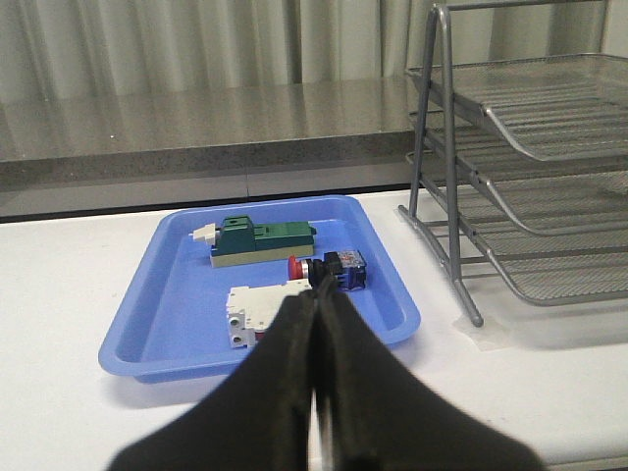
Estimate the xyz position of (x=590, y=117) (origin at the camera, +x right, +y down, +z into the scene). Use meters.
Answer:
(0.263, -0.092, 0.464)

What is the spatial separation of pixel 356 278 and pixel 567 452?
0.755ft

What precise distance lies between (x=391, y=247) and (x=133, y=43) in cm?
93.6

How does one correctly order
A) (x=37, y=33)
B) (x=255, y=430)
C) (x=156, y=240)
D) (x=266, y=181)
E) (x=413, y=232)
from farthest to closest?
1. (x=37, y=33)
2. (x=266, y=181)
3. (x=413, y=232)
4. (x=156, y=240)
5. (x=255, y=430)

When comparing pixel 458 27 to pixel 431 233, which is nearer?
pixel 431 233

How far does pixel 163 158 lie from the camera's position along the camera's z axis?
27.76 inches

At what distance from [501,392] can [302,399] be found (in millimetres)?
325

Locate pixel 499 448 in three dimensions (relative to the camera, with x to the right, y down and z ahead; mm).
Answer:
(23, 30, 61)

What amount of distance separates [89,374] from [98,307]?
10.8 cm

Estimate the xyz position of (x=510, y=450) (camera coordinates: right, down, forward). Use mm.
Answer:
(24, 30, 61)

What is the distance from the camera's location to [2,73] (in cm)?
115.7

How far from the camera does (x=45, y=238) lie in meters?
0.668

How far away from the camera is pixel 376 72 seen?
123.9 centimetres

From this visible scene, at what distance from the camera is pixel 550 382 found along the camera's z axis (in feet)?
1.187

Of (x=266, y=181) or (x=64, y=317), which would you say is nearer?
(x=64, y=317)

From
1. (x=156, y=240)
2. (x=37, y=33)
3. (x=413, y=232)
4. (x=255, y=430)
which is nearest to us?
(x=255, y=430)

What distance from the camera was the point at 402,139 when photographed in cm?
71.8

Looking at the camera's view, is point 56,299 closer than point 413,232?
Yes

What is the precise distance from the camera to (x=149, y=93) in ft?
4.017

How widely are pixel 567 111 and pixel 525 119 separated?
0.159 ft

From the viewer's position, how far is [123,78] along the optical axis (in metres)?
1.209

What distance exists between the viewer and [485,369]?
37.9 centimetres

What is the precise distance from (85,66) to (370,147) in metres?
0.855
